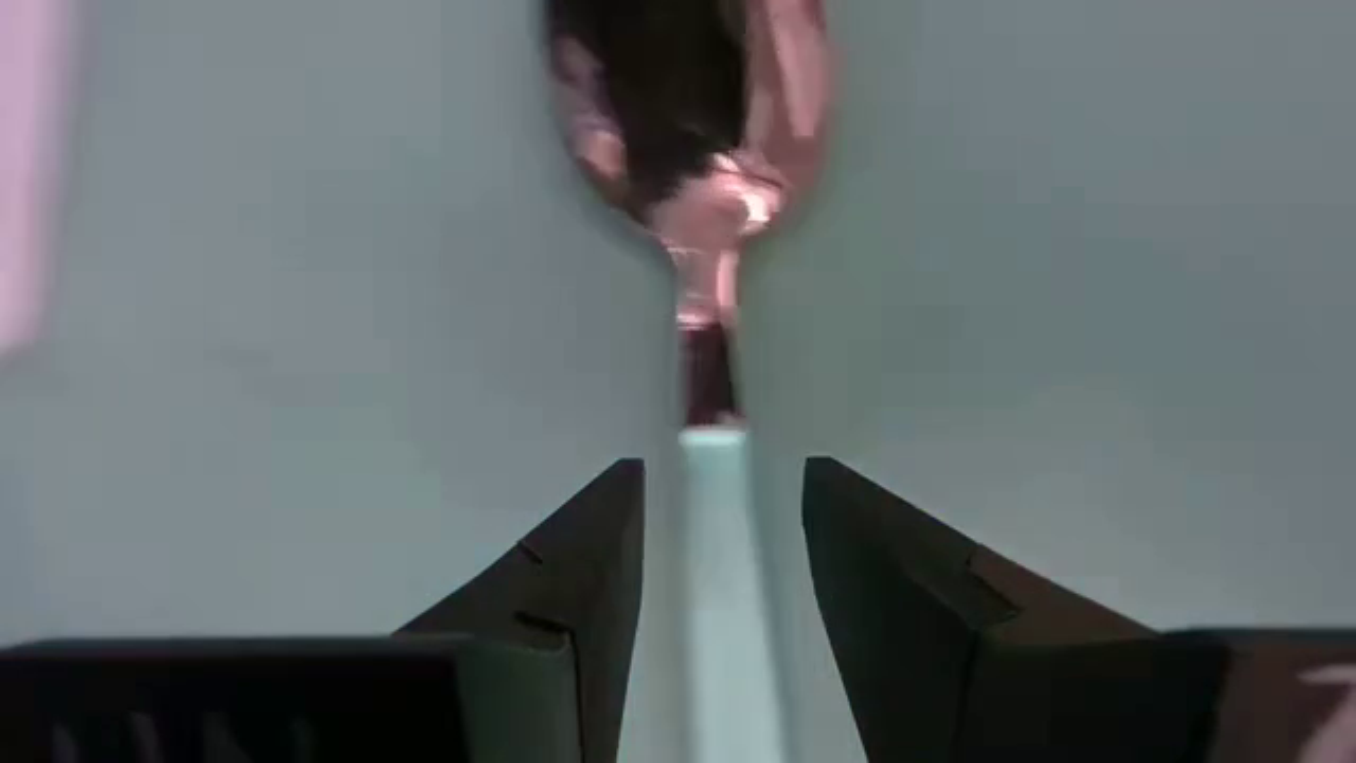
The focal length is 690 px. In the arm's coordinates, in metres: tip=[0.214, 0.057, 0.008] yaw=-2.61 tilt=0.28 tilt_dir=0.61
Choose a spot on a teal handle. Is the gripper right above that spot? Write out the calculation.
Teal handle: at (721, 554)
Spot straight below the gripper: (752, 469)
Gap right in the picture ≈ -0.005 m
Gap up in the picture ≈ -0.017 m
Picture right, in the arm's axes = (cos(yaw), sin(yaw)) = (cos(-2.61), sin(-2.61)) = (-0.862, -0.507)
Picture up, in the arm's axes = (-sin(yaw), cos(yaw)) = (0.507, -0.862)
Move = gap right × picture right + gap up × picture up = -0.005 × (-0.862, -0.507) + (-0.017) × (0.507, -0.862) = (-0.004, 0.017) m
Goal = tip + move = (0.214, 0.057) + (-0.004, 0.017) = (0.210, 0.074) m
Length of the move = √((-0.004)² + 0.017²) = 0.017 m
Lined up (within 0.02 m)? 0.017 < 0.02, so yes
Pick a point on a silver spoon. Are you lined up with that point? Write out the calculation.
Silver spoon: at (689, 107)
Spot straight below the gripper: (752, 469)
Gap right in the picture ≈ -0.012 m
Gap up in the picture ≈ 0.058 m
Picture right, in the arm's axes = (cos(yaw), sin(yaw)) = (cos(-2.61), sin(-2.61)) = (-0.862, -0.507)
Picture up, in the arm's axes = (-sin(yaw), cos(yaw)) = (0.507, -0.862)
Move = gap right × picture right + gap up × picture up = -0.012 × (-0.862, -0.507) + 0.058 × (0.507, -0.862) = (0.040, -0.044) m
Goal = tip + move = (0.214, 0.057) + (0.040, -0.044) = (0.254, 0.013) m
Length of the move = √(0.040² + (-0.044)²) = 0.059 m
Lined up (within 0.02 m)? 0.059 ≥ 0.02, so no
